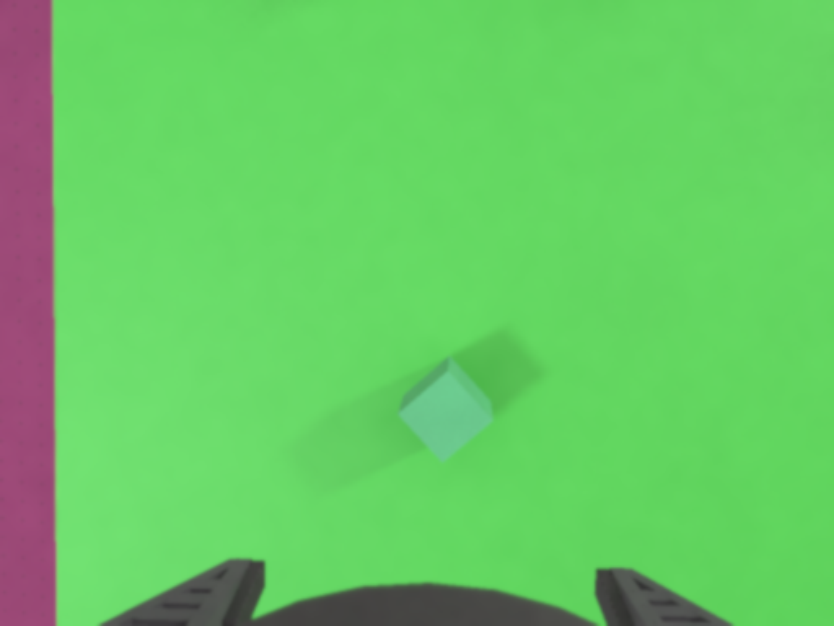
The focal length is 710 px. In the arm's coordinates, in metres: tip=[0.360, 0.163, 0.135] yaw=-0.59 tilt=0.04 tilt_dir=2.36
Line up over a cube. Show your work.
Cube: at (445, 409)
Going straight down, the gripper lands at: (445, 394)
Error right in the picture ≈ 0.000 m
Error up in the picture ≈ -0.005 m
Picture right, in the arm's axes = (cos(yaw), sin(yaw)) = (cos(-0.59), sin(-0.59)) = (0.831, -0.556)
Picture up, in the arm's axes = (-sin(yaw), cos(yaw)) = (0.556, 0.831)
Move = error right × picture right + error up × picture up = 0.000 × (0.831, -0.556) + (-0.005) × (0.556, 0.831) = (-0.003, -0.004) m
Goal = tip + move = (0.360, 0.163) + (-0.003, -0.004) = (0.357, 0.159) m
Distance to move = √((-0.003)² + (-0.004)²) = 0.005 m
Lined up before moving (within 0.02 m)? 0.005 < 0.02, so yes
